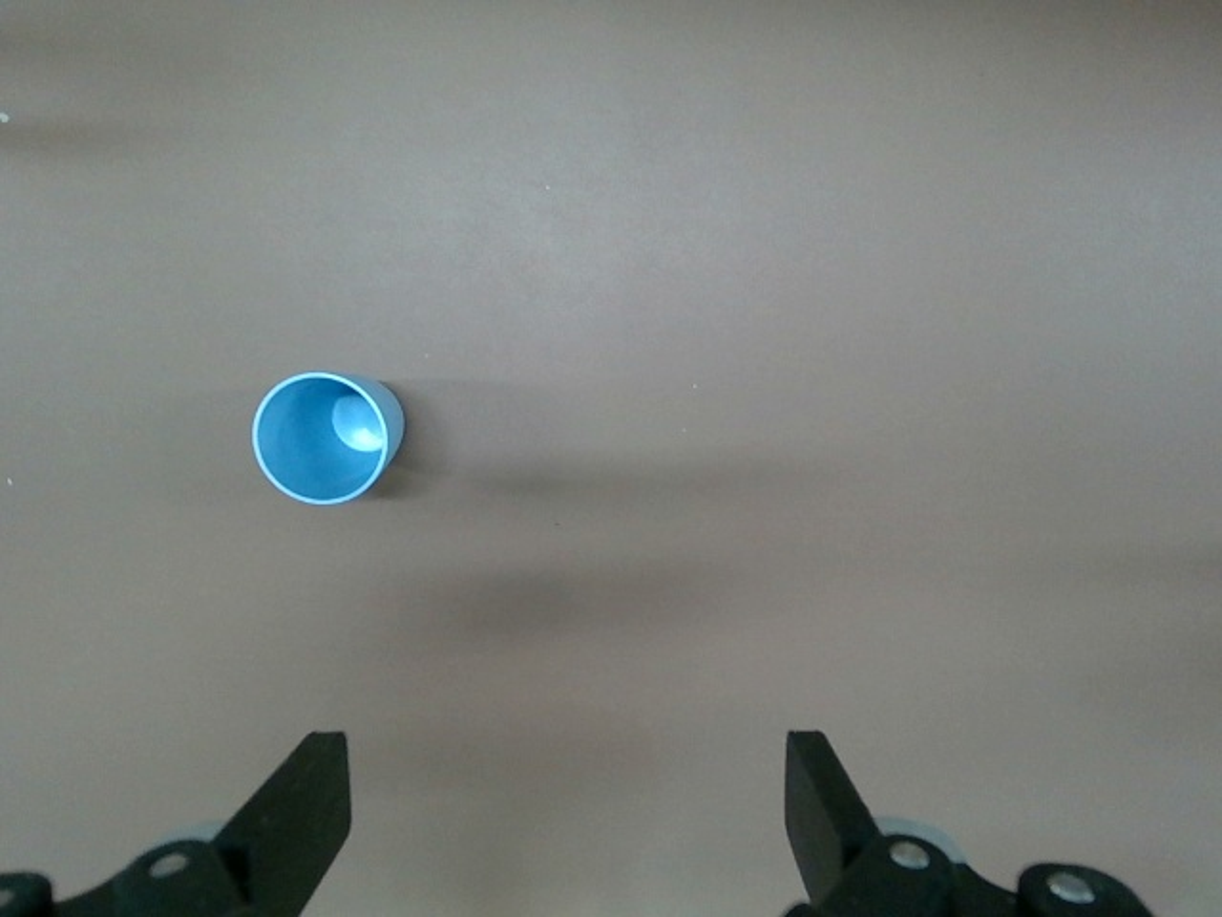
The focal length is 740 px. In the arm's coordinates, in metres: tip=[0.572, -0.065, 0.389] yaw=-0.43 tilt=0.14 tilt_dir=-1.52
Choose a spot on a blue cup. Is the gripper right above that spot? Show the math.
Blue cup: at (329, 428)
Spot straight below the gripper: (569, 438)
Gap right in the picture ≈ -0.172 m
Gap up in the picture ≈ 0.016 m
Picture right, in the arm's axes = (cos(yaw), sin(yaw)) = (cos(-0.43), sin(-0.43)) = (0.909, -0.417)
Picture up, in the arm's axes = (-sin(yaw), cos(yaw)) = (0.417, 0.909)
Move = gap right × picture right + gap up × picture up = -0.172 × (0.909, -0.417) + 0.016 × (0.417, 0.909) = (-0.150, 0.086) m
Goal = tip + move = (0.572, -0.065) + (-0.150, 0.086) = (0.422, 0.021) m
Length of the move = √((-0.150)² + 0.086²) = 0.173 m
Lined up (within 0.02 m)? 0.173 ≥ 0.02, so no
